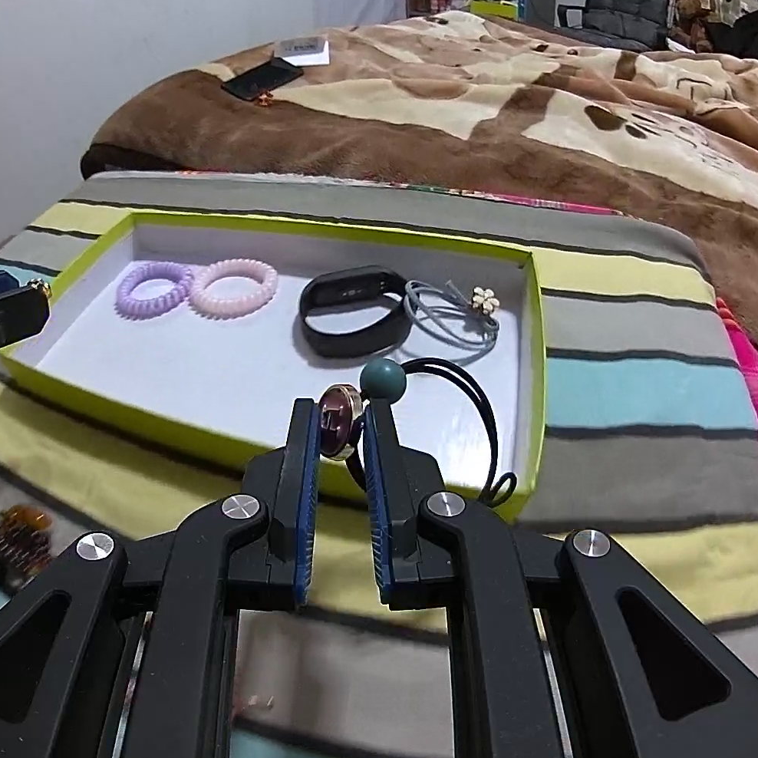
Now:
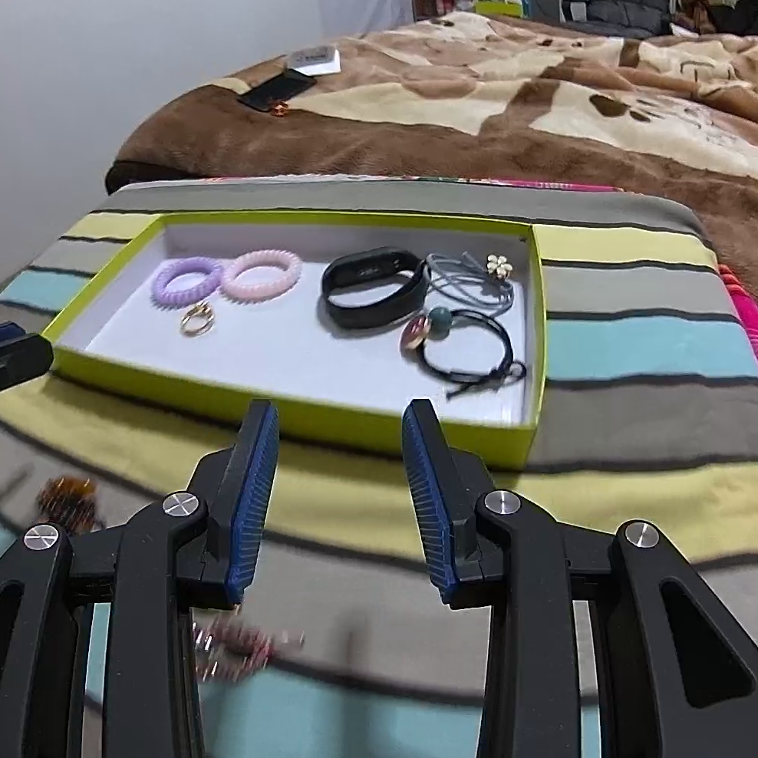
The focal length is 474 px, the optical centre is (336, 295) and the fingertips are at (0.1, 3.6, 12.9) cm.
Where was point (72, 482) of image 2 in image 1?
[26, 513]
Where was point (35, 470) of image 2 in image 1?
out of view
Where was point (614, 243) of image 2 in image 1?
[613, 273]
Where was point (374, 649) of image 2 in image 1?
[349, 714]
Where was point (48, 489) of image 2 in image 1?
[0, 521]
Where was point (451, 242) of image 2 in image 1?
[442, 264]
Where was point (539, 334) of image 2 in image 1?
[537, 374]
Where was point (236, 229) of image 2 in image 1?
[210, 233]
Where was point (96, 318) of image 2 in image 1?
[55, 325]
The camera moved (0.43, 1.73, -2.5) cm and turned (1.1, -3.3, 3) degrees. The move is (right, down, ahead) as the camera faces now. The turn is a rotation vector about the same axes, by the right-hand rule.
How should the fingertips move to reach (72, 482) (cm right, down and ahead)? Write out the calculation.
Same point in image 1: (26, 513)
Lens distortion: too large to triangulate
Depth by eye ~ 19.1 cm
Right of the camera ~ -12.9 cm
Down from the camera ~ 9.1 cm
From the fingertips = (right, down, depth) - fingertips = (-12.9, 9.1, 19.1) - (0.1, 3.6, 12.9) = (-13.0, 5.5, 6.2) cm
Between the fingers? no
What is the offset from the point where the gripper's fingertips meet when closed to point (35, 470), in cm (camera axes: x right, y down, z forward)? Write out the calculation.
Same point in image 1: out of view, so can't triangulate
Depth by eye ~ 21.3 cm
Right of the camera ~ -16.9 cm
Down from the camera ~ 9.8 cm
From the fingertips = (right, down, depth) - fingertips = (-16.9, 9.8, 21.3) - (0.1, 3.6, 12.9) = (-17.0, 6.2, 8.4) cm
Between the fingers? no
